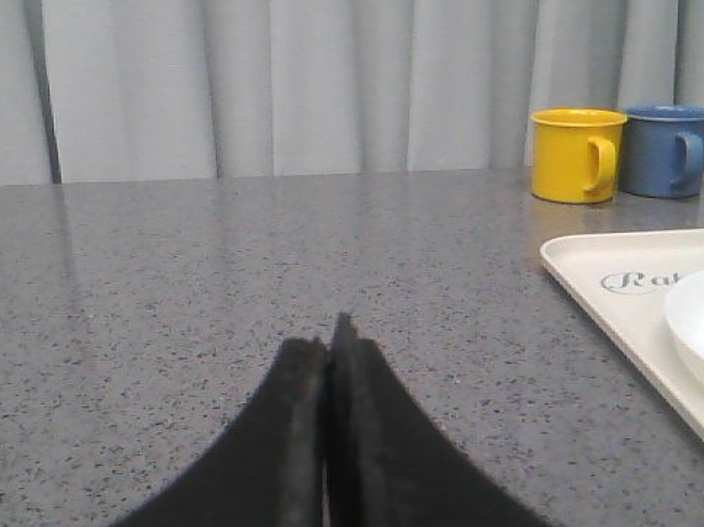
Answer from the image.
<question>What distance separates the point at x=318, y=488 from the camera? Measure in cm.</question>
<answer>7.8 centimetres</answer>
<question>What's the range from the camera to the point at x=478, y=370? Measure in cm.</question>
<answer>34.1 centimetres</answer>
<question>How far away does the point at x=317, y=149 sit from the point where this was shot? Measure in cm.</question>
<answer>70.7 centimetres</answer>
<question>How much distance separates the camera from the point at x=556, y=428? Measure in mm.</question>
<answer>296 millimetres</answer>
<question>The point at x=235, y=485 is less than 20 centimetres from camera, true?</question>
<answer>yep</answer>
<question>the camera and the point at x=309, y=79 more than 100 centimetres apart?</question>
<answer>nope</answer>
